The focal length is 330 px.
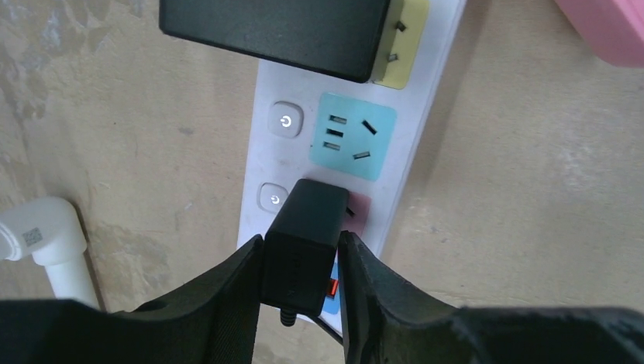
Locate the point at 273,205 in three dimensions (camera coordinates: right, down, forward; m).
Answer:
(-0.024, 0.012, 0.165)

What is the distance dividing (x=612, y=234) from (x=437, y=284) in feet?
0.289

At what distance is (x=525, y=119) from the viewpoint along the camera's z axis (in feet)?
0.496

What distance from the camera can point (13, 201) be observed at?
28.9 centimetres

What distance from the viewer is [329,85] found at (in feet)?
0.454

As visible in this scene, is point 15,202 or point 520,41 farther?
point 15,202

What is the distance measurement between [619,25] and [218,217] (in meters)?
0.214

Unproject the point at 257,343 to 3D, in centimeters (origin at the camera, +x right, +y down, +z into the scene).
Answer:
(-5.0, 12.5, 25.7)

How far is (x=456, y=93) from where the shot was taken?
15.6 cm

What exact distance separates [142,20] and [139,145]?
0.257 ft

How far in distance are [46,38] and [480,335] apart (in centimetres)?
29.0

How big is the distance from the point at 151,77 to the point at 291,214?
0.142 m

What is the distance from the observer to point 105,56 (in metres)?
0.208

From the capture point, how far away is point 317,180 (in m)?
0.154

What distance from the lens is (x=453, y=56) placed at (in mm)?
151

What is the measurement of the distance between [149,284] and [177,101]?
16.0cm

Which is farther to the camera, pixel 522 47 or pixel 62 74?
pixel 62 74

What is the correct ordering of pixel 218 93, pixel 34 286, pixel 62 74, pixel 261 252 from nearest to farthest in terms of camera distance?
pixel 261 252 < pixel 218 93 < pixel 62 74 < pixel 34 286

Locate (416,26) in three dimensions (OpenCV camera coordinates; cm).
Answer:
(3.5, -5.8, 12.4)

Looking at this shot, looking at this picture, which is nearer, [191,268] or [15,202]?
[191,268]

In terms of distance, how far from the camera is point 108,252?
0.273 meters

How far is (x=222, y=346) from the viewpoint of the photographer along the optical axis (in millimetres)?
79

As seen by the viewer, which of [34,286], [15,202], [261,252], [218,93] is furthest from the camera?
[34,286]
